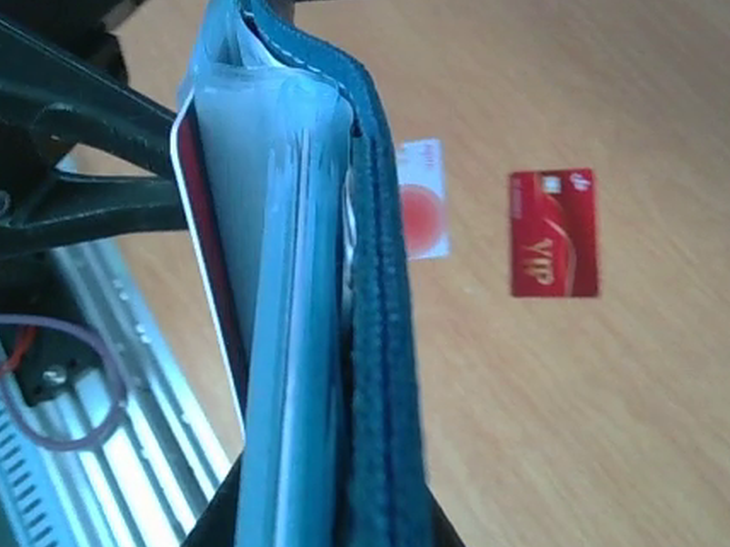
Between the spot at pixel (x=567, y=108) and the spot at pixel (x=127, y=133), what's closest to the camera?

the spot at pixel (x=127, y=133)

depth from camera for the spot at pixel (x=55, y=503)

48.4 cm

Camera distance of the spot at pixel (x=592, y=481)?

40.6 cm

Any idea how far the spot at pixel (x=710, y=314) is from the spot at pixel (x=55, y=503)?

45.8 cm

What distance is the spot at pixel (x=710, y=314) from the camera at?

40.9 cm

Say the depth of the spot at pixel (x=106, y=503).

47.5 cm

